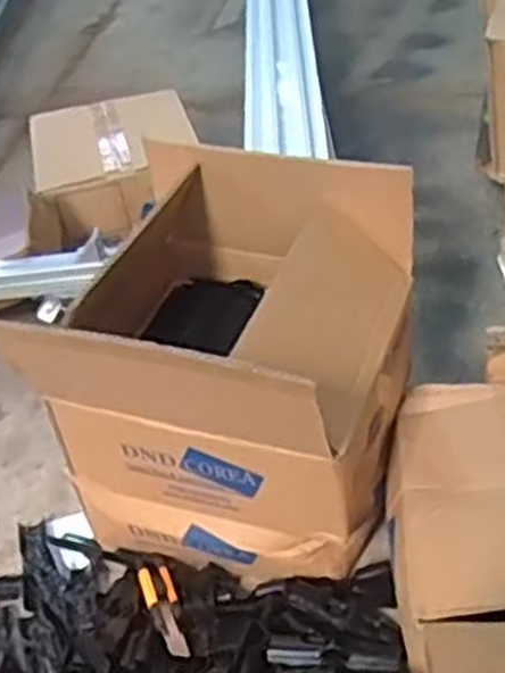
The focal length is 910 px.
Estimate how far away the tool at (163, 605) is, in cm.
92.8
